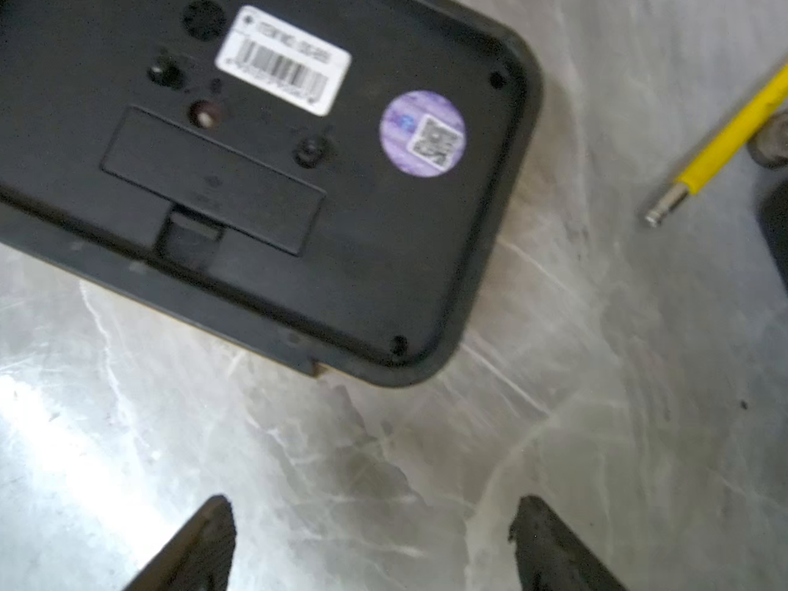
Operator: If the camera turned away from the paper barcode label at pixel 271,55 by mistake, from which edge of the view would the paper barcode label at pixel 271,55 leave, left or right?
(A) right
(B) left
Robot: (B) left
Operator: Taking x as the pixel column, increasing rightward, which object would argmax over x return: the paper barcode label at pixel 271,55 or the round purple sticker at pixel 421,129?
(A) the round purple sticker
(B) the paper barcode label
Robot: (A) the round purple sticker
